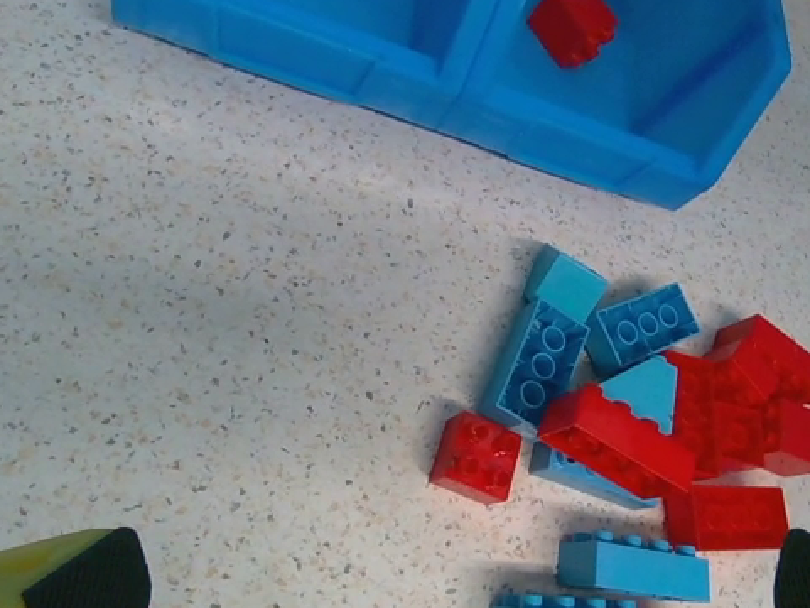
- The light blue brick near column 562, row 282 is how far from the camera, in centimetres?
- approx. 33.4 centimetres
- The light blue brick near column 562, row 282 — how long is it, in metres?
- approx. 0.039 metres
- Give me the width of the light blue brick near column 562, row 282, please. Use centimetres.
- approx. 2.6 centimetres
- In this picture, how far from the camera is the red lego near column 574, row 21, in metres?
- approx. 0.393 metres
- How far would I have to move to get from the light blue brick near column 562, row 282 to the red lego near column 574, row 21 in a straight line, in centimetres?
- approx. 17.2 centimetres
